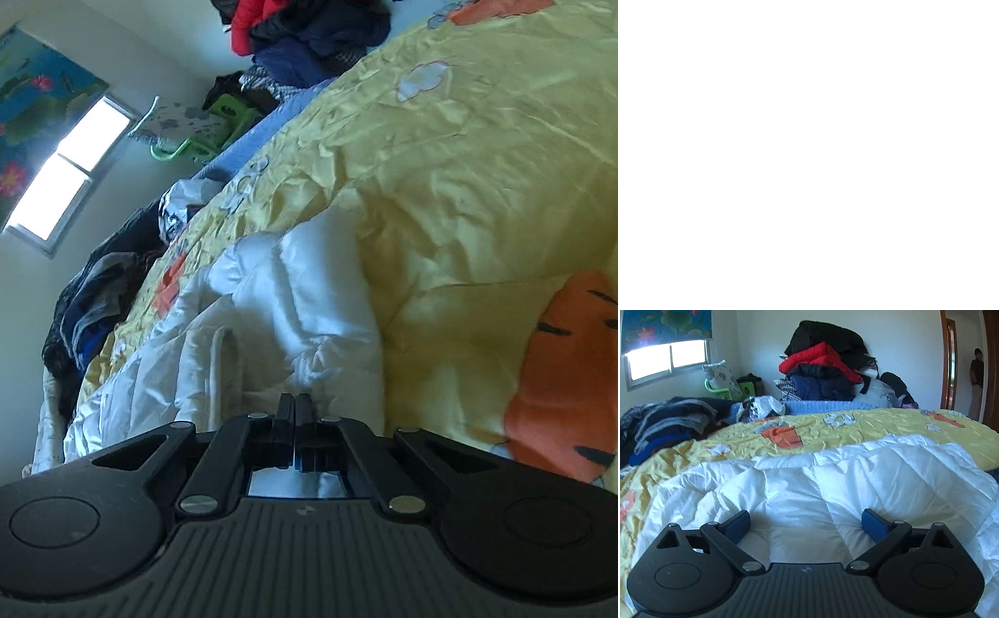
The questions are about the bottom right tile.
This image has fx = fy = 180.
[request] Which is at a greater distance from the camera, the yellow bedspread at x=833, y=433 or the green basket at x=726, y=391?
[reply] green basket
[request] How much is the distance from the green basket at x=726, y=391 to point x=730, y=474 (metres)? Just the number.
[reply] 1.77
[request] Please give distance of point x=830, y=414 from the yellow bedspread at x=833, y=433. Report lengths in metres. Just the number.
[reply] 0.14
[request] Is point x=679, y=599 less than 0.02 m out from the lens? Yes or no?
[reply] No
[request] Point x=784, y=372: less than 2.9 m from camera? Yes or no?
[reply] Yes
